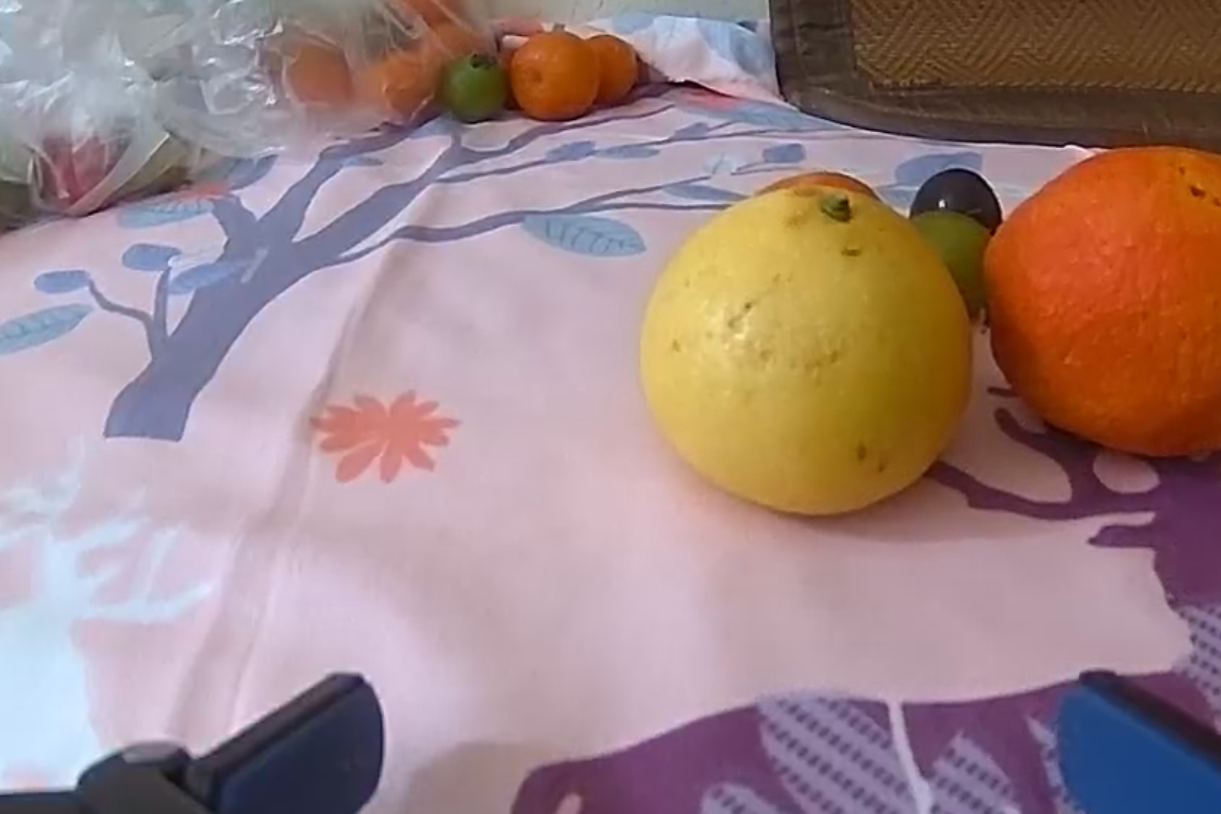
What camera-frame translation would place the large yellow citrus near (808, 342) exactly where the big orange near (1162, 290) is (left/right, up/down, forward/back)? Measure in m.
Right by 0.067 m, up by 0.011 m and forward by 0.005 m

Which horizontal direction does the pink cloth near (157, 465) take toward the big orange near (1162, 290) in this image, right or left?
Right

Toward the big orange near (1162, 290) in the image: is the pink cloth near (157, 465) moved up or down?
Up

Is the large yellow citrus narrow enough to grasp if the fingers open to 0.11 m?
Yes

